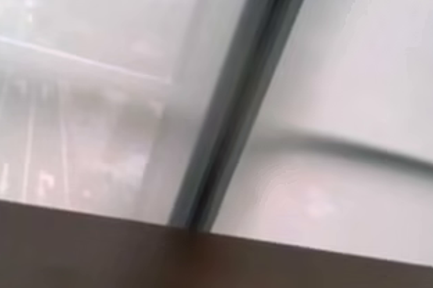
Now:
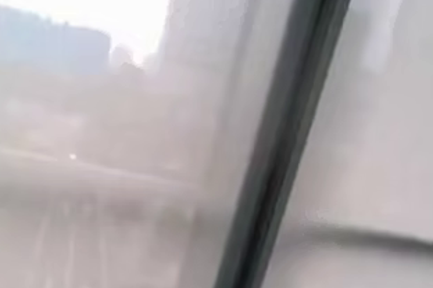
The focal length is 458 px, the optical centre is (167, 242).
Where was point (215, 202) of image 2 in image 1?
[188, 97]
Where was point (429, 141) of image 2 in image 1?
[417, 48]
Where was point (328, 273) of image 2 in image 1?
[294, 179]
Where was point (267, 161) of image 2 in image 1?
[246, 55]
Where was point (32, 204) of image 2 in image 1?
out of view
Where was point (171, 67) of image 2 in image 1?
out of view
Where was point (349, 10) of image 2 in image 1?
out of view
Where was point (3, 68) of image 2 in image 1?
out of view
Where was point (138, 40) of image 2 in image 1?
out of view
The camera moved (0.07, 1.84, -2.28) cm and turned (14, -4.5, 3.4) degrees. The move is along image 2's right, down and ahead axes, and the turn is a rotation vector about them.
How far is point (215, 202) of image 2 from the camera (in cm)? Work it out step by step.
Same point in image 1: (188, 97)
Lens distortion: small
Corrected for the turn = (188, 97) rotated by (-14, 4.5, -3.4) degrees = (218, 211)
Shift in y = 211 - 202 = 9 px, too small to triangulate
Depth ≈ 87.3 cm
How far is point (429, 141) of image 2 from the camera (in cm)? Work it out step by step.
Same point in image 1: (417, 48)
Lens distortion: small
Corrected for the turn = (417, 48) rotated by (-14, 4.5, -3.4) degrees = (436, 150)
Shift in y = 150 - 141 = 9 px, too small to triangulate
Depth ≈ 89.8 cm
